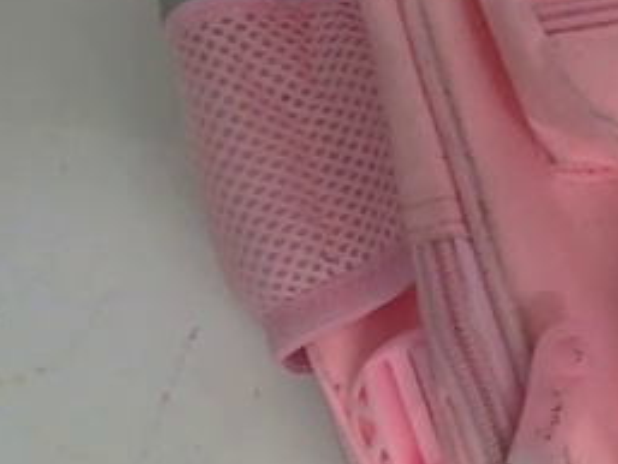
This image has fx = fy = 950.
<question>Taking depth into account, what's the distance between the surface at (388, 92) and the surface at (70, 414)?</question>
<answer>12.1 centimeters</answer>
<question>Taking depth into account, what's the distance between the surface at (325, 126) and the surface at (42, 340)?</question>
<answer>9.5 centimeters</answer>
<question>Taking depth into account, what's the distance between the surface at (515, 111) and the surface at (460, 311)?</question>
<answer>4.4 centimeters</answer>
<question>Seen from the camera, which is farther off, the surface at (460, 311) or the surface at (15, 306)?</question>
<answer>the surface at (15, 306)</answer>
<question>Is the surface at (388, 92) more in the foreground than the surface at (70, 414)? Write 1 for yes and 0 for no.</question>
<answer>1</answer>
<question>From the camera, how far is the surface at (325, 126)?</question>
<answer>21.7 centimeters</answer>
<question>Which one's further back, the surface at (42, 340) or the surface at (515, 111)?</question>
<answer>the surface at (42, 340)</answer>
